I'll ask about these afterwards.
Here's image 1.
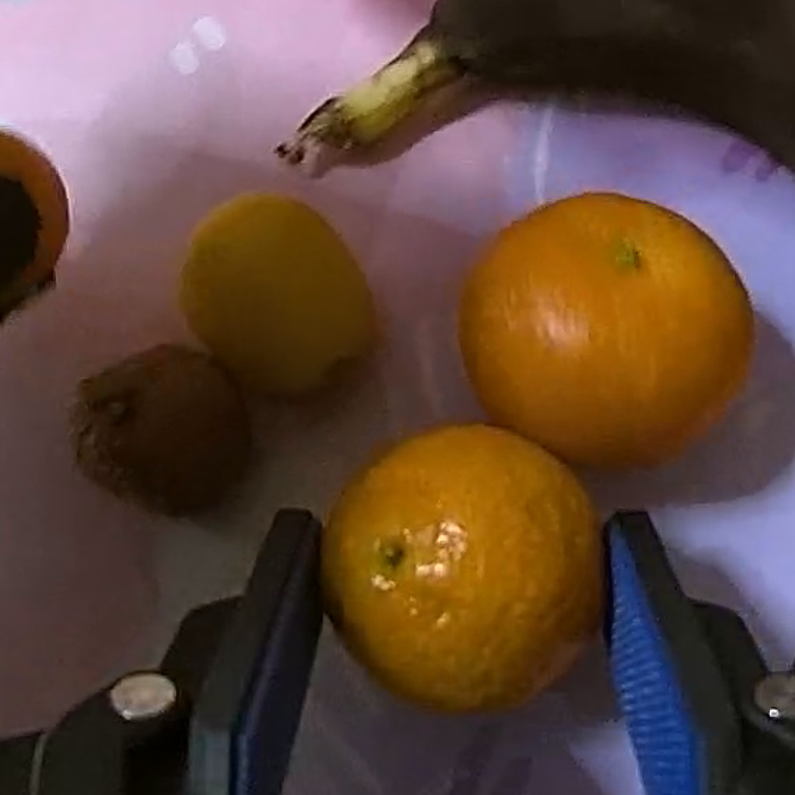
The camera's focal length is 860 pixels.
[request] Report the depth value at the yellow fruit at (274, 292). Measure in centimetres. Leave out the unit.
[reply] 13.8
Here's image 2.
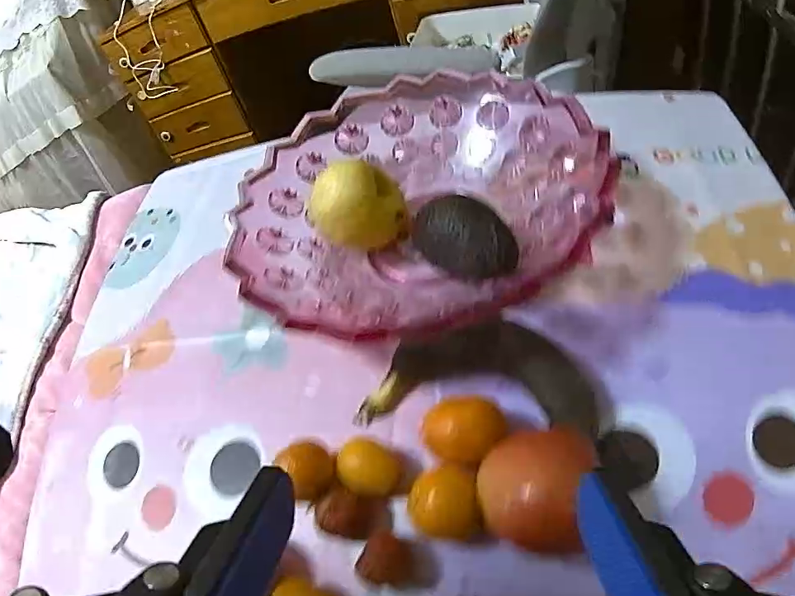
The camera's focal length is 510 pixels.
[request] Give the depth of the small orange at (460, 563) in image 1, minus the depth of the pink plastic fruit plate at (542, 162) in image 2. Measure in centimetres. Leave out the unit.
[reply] -26.0
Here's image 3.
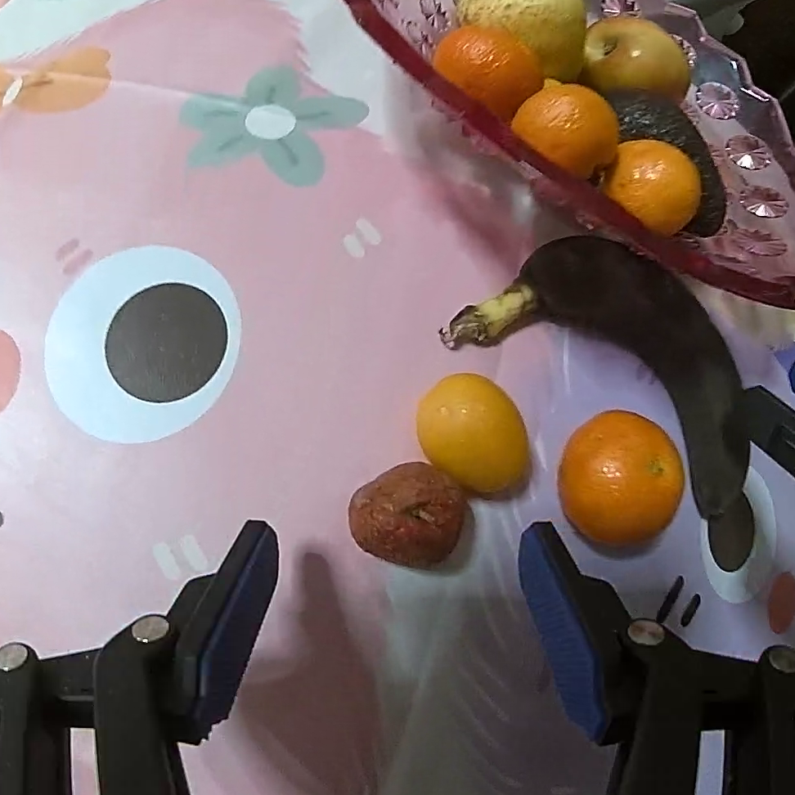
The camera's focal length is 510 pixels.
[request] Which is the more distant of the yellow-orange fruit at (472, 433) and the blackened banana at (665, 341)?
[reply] blackened banana
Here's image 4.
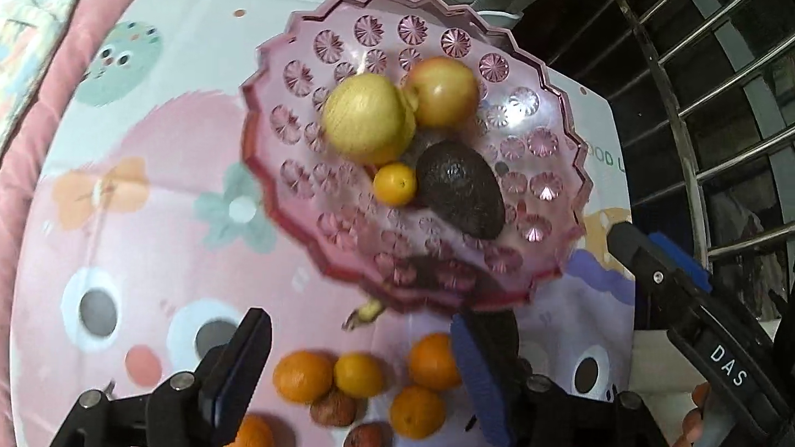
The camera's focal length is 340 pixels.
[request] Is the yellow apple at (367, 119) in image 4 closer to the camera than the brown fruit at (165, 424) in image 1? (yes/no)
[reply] no
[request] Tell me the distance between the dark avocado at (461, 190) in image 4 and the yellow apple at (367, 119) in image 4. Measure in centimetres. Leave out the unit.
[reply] 8.1
